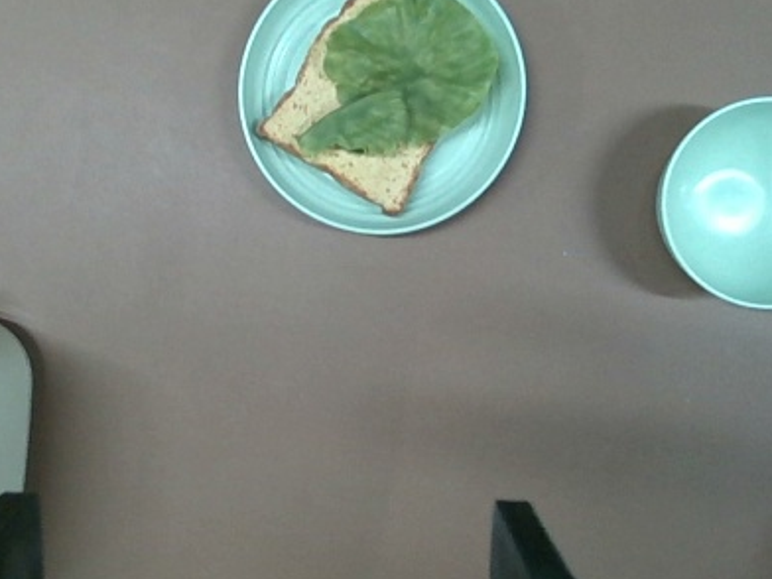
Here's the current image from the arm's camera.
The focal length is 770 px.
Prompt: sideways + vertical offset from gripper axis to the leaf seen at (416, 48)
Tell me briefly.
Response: Approximately 0.079m right and 0.170m up.

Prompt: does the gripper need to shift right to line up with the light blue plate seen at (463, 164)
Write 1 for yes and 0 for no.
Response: 1

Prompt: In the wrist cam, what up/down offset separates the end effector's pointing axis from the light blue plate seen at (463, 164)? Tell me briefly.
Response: 0.091m up.

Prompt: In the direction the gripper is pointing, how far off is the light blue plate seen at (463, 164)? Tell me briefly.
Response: Roughly 0.383m ahead of the tips.

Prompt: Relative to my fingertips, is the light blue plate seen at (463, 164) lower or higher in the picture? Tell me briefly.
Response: In the picture, the light blue plate seen at (463, 164) appears higher than the fingertips.

